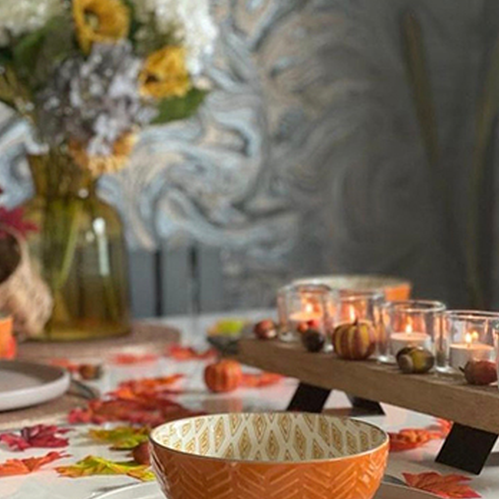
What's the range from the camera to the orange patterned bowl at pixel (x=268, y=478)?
roughly 1.36 meters
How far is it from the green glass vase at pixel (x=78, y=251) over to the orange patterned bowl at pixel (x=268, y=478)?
roughly 1.22 meters
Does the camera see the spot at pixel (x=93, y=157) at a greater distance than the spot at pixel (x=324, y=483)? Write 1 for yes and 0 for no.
1
